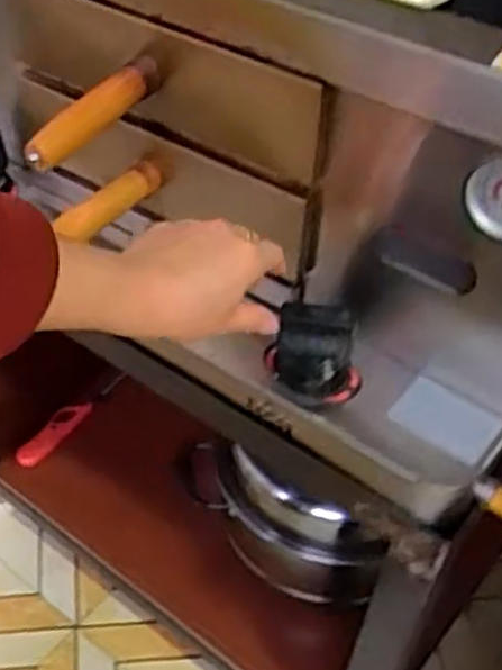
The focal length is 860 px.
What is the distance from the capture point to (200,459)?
104.2cm

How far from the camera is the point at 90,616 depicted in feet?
3.903

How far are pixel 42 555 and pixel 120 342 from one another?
0.657 metres

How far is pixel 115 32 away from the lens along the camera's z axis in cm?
63.2

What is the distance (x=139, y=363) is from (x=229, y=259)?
0.218 m

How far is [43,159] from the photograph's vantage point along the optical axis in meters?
0.572

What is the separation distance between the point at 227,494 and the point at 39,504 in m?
0.323

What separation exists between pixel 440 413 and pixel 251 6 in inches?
11.99

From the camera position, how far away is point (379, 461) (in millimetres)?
637

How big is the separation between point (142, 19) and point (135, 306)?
9.64 inches

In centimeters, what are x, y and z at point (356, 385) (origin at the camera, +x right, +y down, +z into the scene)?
(7.4, 3.8, 65.3)

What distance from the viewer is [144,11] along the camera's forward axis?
60.9cm

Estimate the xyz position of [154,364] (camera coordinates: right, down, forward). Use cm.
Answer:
(-8.1, 2.5, 70.9)

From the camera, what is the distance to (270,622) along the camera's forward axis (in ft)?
3.647

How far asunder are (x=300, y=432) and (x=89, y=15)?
0.346 metres

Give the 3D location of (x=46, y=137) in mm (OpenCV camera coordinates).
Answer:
(-138, -132, 572)

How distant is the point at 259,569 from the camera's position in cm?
106.9

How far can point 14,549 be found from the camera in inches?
49.06
